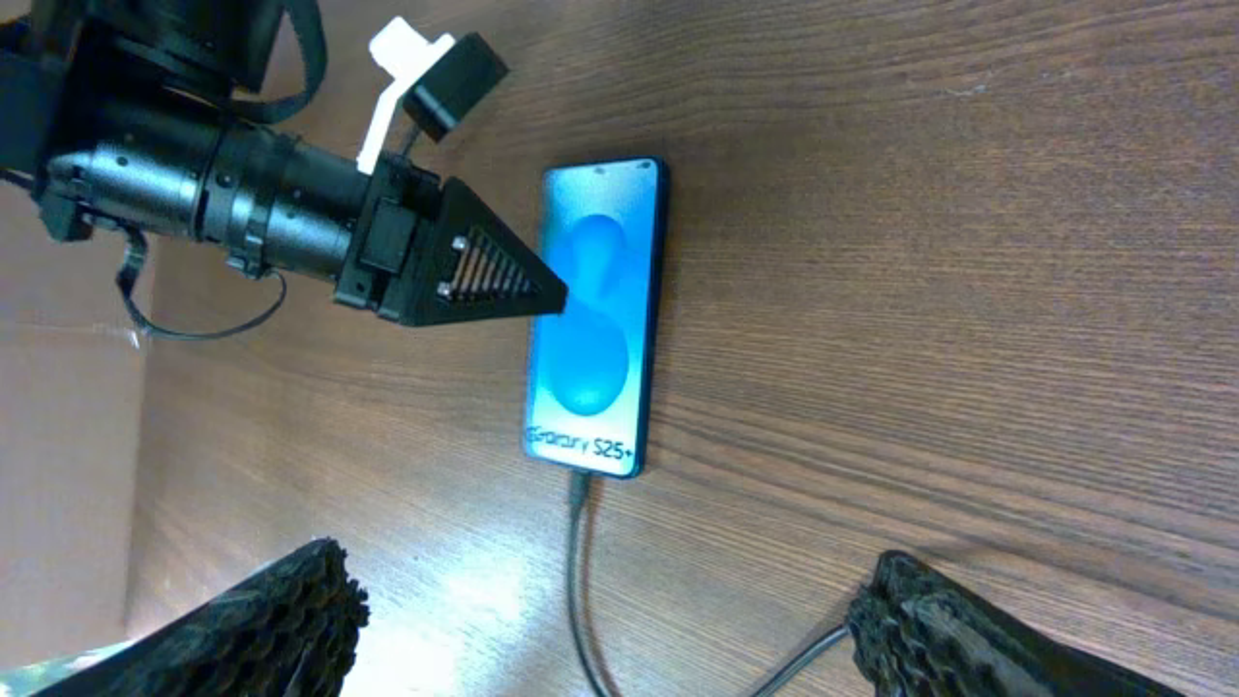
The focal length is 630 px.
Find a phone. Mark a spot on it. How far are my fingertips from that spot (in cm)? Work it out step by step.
Where the fingertips would meet: at (612, 577), depth ~ 9.5 cm
Phone: at (591, 349), depth ~ 32.3 cm
Ahead = object depth - fingertip depth = 32.3 - 9.5 = 22.8 cm
Right of the fingertips ~ -1.1 cm
Down from the fingertips ~ -3.3 cm
Straight-line distance = sqrt(ahead**2 + right**2 + down**2) = sqrt(22.8**2 + (-1.1)**2 + (-3.3)**2) = 23.1 cm
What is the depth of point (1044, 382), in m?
0.21
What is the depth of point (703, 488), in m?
0.29
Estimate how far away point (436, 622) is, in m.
0.41
